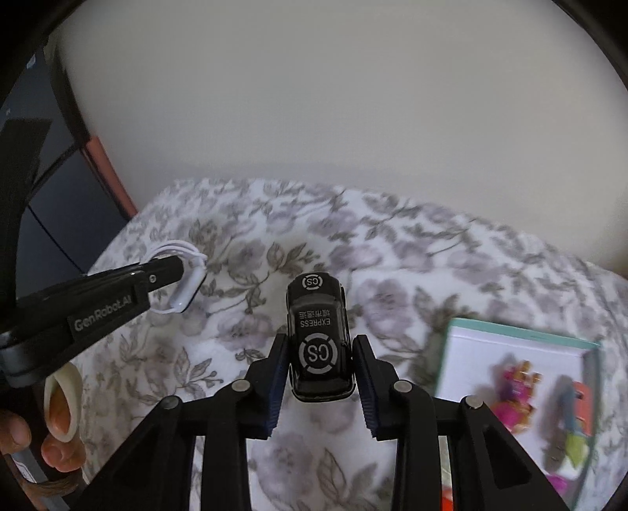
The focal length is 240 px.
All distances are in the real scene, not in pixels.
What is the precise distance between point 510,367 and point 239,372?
291 millimetres

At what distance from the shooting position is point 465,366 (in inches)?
7.65

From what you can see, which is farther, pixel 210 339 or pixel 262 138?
pixel 262 138

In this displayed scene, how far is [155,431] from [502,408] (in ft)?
0.780

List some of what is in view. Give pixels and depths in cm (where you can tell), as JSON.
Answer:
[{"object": "teal-edged box", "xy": [522, 335], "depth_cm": 17.8}, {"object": "black toy car", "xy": [318, 342], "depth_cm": 10.8}, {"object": "pink toy", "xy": [513, 397]}]

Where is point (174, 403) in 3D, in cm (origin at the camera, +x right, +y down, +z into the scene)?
(-4.8, 4.2, 6.1)

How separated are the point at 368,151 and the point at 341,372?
0.357 m

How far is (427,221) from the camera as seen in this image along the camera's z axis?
0.320 meters

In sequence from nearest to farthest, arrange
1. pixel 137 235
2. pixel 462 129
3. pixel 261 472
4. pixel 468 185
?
pixel 261 472 < pixel 462 129 < pixel 468 185 < pixel 137 235

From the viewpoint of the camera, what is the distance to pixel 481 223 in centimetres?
30.1

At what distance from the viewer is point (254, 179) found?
0.489 m

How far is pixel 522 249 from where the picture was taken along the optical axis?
25.8 centimetres

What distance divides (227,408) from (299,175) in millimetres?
469

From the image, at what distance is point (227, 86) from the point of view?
1.150 feet

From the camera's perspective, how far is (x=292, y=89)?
12.36 inches

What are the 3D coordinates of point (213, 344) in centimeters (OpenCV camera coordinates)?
(-12.7, 8.1, 26.4)

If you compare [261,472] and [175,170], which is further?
[175,170]

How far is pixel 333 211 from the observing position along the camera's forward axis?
36.8 centimetres
